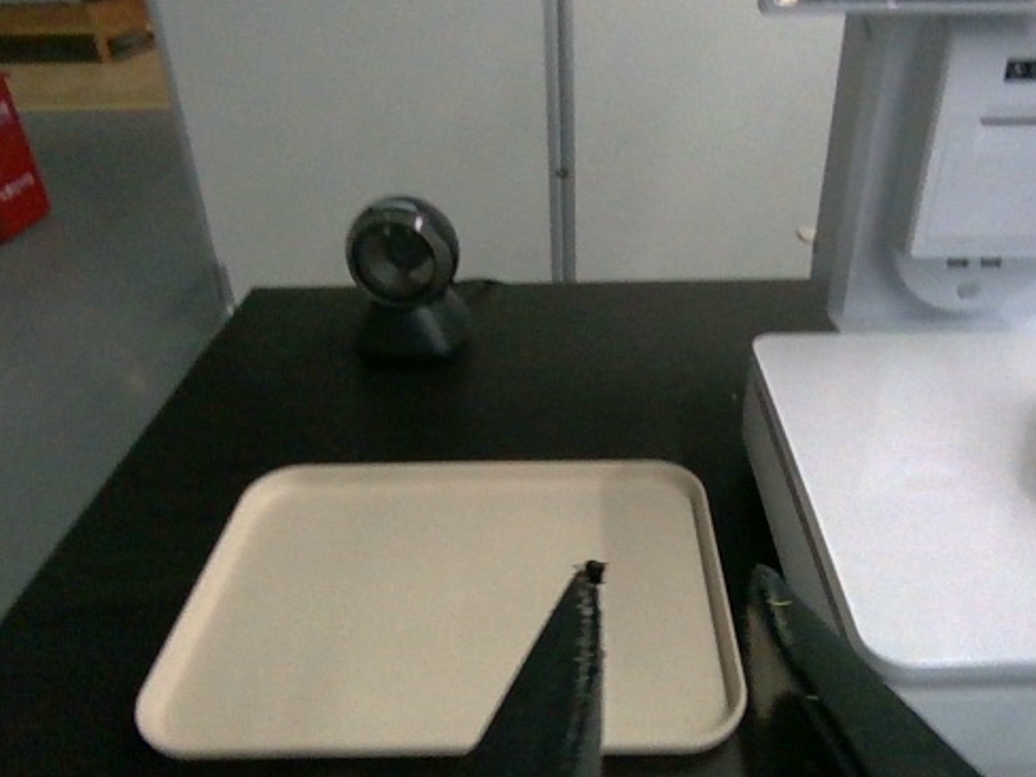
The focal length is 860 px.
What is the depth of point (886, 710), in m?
0.074
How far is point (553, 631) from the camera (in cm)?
8.9
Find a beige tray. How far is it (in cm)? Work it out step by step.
Location: (372, 599)
Edges: (182, 611), (726, 606)
Span in pixels = √((726 - 182)² + (611 - 606)²) = 544 px
Physical span ≈ 30.0 cm
Depth = focal length × physical span / span in pixels = 860 × 30.0 / 544 = 47.4 cm
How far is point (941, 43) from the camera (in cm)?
52.3
